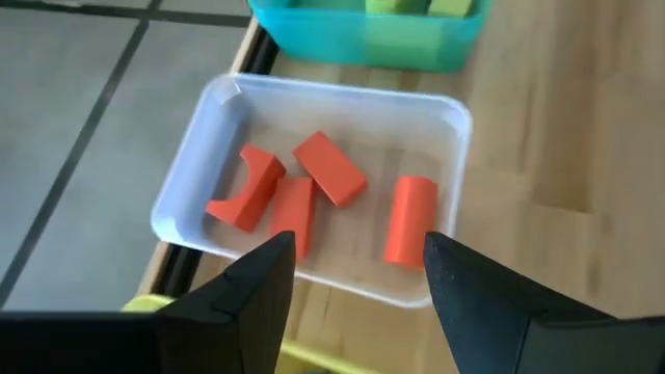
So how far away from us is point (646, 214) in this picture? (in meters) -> 0.220
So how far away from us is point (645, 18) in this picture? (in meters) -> 0.266
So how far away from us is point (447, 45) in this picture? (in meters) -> 0.251
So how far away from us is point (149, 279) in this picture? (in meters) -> 0.263
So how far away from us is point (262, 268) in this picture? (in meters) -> 0.078
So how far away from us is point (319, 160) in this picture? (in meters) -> 0.262
